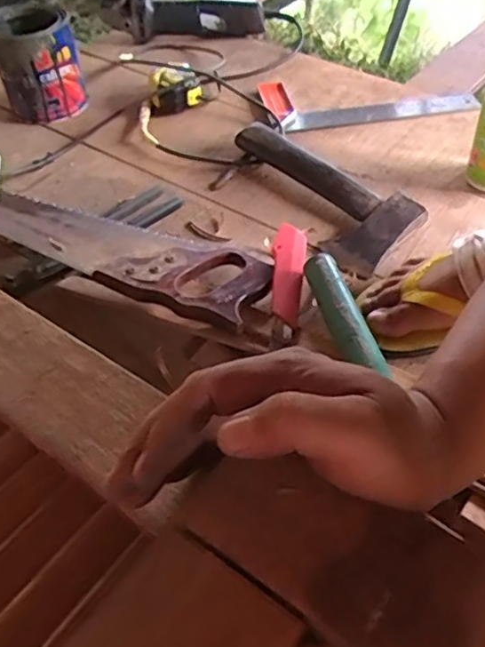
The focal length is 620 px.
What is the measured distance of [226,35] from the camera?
1.034 meters

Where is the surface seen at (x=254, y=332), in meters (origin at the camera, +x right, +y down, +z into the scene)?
(0.012, 0.008, 0.576)

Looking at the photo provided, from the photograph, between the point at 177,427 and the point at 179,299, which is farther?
the point at 179,299

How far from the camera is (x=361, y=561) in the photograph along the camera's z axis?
0.250 metres

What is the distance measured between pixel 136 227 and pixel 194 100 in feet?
0.897

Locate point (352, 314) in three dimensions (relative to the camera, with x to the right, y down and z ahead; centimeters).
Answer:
(9.6, -0.9, 53.5)

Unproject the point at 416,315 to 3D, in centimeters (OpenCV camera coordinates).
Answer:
(16.0, -0.8, 56.0)

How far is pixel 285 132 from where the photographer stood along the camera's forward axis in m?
0.814

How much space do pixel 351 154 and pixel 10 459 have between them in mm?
602

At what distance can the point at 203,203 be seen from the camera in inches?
29.23

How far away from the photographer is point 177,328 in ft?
1.966

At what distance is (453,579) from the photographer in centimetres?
24.5

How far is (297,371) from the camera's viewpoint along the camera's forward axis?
0.259m

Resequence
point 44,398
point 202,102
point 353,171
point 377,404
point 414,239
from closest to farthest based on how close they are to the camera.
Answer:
point 377,404, point 44,398, point 414,239, point 353,171, point 202,102

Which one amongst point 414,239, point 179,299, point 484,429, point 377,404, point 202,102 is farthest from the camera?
point 202,102

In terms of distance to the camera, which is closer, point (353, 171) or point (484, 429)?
point (484, 429)

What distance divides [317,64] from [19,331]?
762 millimetres

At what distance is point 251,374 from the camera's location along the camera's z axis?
0.849 ft

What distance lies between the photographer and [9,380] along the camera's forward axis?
365 millimetres

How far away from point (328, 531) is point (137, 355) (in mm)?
361

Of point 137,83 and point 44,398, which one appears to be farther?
point 137,83

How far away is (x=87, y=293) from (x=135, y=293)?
0.068 m

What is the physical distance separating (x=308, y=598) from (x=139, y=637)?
0.213ft
